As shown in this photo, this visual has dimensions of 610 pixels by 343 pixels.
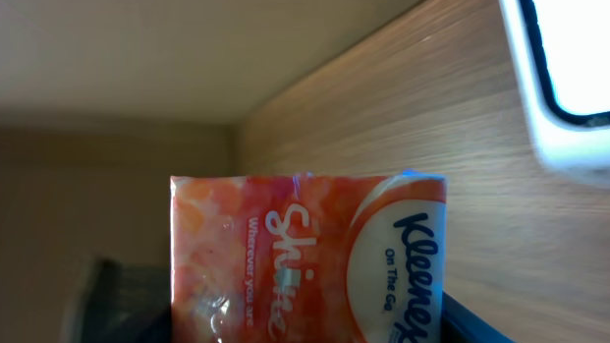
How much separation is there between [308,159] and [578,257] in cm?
32.6

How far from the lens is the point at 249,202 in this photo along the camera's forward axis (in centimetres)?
7.4

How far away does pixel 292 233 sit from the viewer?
0.236ft

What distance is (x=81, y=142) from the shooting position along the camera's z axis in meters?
0.69

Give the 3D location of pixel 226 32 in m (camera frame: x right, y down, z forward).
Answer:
(-0.090, -0.159, 0.365)

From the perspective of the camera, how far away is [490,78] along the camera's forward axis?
225 millimetres

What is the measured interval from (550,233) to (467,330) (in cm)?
17.6

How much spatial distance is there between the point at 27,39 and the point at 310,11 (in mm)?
335

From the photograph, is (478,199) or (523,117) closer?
(523,117)

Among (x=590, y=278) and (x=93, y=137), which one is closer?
(x=590, y=278)

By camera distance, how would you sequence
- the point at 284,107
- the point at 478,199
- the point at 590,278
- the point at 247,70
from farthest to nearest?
the point at 284,107 → the point at 247,70 → the point at 478,199 → the point at 590,278

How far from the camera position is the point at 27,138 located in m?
0.65

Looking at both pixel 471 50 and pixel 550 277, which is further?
pixel 471 50

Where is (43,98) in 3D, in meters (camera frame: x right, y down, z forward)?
(-0.479, -0.133, 0.579)

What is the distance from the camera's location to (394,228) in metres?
0.07

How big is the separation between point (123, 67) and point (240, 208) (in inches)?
18.86

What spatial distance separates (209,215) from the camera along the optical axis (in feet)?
0.24

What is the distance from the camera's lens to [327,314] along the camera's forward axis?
6.9 centimetres

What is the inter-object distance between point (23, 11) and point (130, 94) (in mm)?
251

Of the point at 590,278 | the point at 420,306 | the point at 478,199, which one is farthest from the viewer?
the point at 478,199

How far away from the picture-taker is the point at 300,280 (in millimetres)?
71

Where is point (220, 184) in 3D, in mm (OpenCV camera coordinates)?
(-20, 3, 75)

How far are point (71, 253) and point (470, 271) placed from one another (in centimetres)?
77.4
